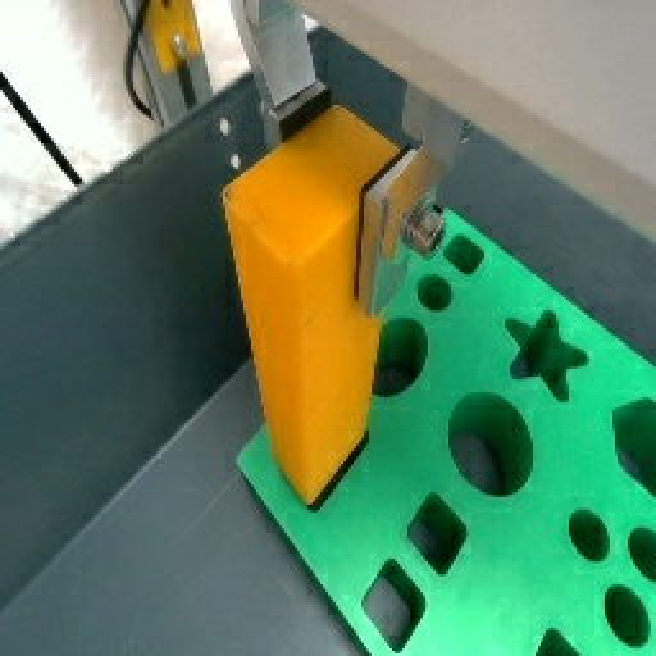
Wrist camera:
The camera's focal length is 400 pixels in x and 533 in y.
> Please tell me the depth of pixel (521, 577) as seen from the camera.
8.6 inches
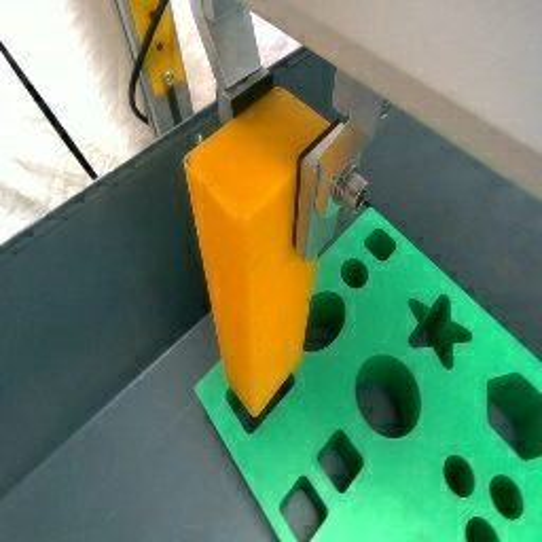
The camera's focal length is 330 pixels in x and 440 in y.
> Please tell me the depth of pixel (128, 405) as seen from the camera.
12.8 inches
